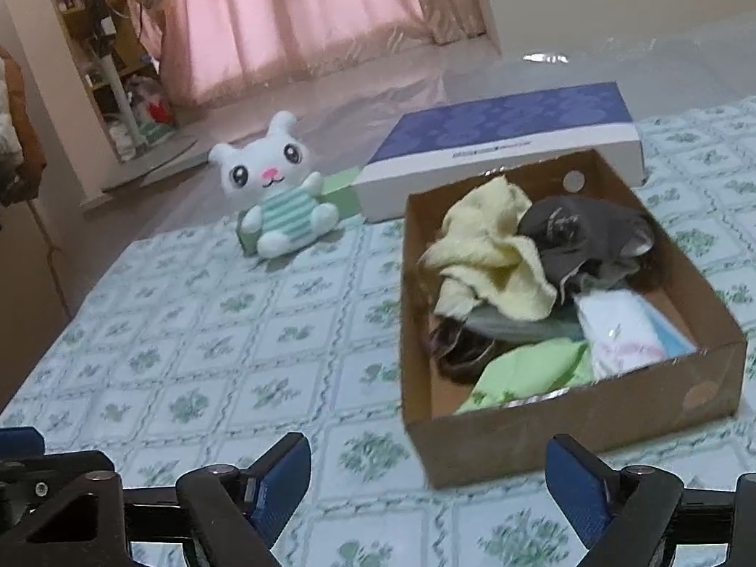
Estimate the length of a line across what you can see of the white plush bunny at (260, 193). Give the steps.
Physical size ≈ 11.0 cm
Edge pixels: (233, 206), (310, 170)
Size in pixels = √((310 − 233)² + (206 − 170)²) = 85 px
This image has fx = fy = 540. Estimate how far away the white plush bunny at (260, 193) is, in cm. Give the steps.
Distance from the camera = focal length × physical size ÷ size in pixels = 540 × 11.0 ÷ 85 = 69.9 cm
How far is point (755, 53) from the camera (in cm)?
91.8
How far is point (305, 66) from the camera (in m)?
2.012
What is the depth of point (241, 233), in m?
0.704
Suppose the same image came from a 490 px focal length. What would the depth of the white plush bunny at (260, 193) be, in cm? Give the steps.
Distance from the camera = focal length × physical size ÷ size in pixels = 490 × 11.0 ÷ 85 = 63.4 cm
